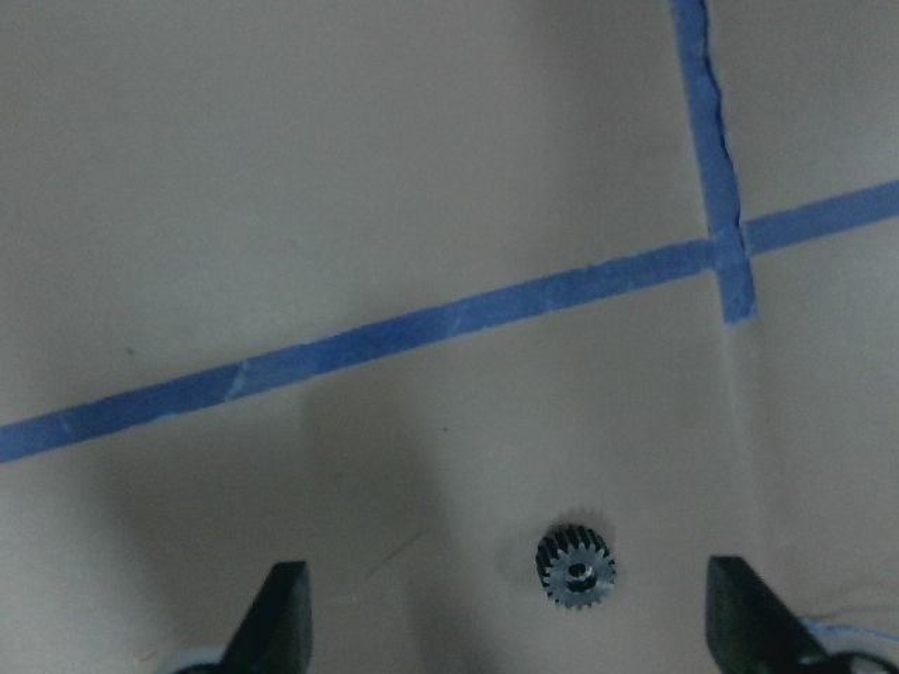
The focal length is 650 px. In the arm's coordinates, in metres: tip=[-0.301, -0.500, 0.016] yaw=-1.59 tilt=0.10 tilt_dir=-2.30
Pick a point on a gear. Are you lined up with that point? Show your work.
Gear: at (576, 565)
Where the gripper would land: (488, 516)
Error right in the image ~ 0.025 m
Error up in the image ~ -0.015 m
Image right, in the arm's axes = (cos(yaw), sin(yaw)) = (cos(-1.59), sin(-1.59)) = (-0.019, -1.000)
Image up, in the arm's axes = (-sin(yaw), cos(yaw)) = (1.000, -0.019)
Move = error right * image right + error up * image up = 0.025 * (-0.019, -1.000) + (-0.015) * (1.000, -0.019) = (-0.015, -0.025) m
Target = tip + move = (-0.301, -0.500) + (-0.015, -0.025) = (-0.316, -0.525) m
Length of the move = sqrt((-0.015)**2 + (-0.025)**2) = 0.029 m
Lined up (within 0.02 m)? 0.029 >= 0.02, so no
